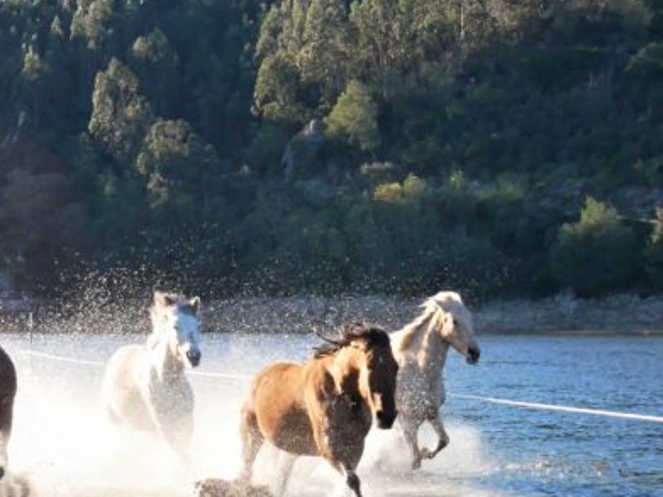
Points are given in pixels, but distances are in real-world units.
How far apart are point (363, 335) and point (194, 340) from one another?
372cm

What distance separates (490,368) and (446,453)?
111ft

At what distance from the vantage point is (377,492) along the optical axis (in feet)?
54.1

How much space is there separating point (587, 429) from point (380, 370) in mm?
15165

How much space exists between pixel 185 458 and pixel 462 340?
4.25 m

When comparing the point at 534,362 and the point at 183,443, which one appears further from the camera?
the point at 534,362

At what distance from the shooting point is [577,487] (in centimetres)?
1765

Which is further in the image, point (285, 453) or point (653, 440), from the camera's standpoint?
point (653, 440)

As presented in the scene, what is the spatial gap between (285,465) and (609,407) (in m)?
20.8

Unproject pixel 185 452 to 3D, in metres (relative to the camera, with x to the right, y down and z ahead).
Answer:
(-1.96, 2.74, 16.83)

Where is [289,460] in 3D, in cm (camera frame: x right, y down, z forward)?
(-53, 263, 1556)

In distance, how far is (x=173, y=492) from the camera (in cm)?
1651

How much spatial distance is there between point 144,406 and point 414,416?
3899 mm

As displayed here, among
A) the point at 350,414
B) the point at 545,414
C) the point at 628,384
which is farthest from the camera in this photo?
the point at 628,384

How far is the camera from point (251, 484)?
1541cm

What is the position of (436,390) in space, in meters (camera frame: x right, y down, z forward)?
(1.51, 2.05, 18.13)

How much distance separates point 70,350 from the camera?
209 feet

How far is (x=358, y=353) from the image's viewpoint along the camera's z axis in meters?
13.1

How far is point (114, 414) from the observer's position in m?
18.8

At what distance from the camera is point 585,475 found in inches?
749

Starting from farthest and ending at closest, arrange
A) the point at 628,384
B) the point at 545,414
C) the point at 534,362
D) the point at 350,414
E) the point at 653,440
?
the point at 534,362 → the point at 628,384 → the point at 545,414 → the point at 653,440 → the point at 350,414

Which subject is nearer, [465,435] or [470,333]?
[470,333]

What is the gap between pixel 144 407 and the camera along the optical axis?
18.1 m
